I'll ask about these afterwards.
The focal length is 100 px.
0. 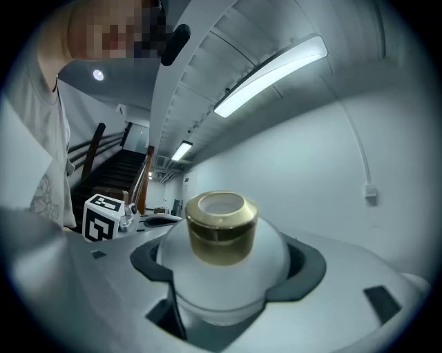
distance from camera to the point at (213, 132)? 202.1 centimetres
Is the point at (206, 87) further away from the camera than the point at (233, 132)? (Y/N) N
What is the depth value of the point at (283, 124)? 102.0 centimetres
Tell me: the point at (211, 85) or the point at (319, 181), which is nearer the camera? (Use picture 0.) The point at (319, 181)
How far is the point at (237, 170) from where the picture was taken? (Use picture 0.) 153.1 centimetres
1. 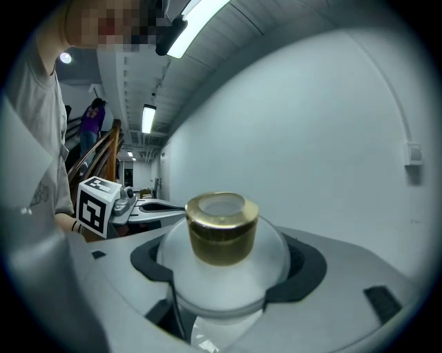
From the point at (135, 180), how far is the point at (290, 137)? 699.4 centimetres
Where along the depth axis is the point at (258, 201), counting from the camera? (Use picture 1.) 61.3 centimetres
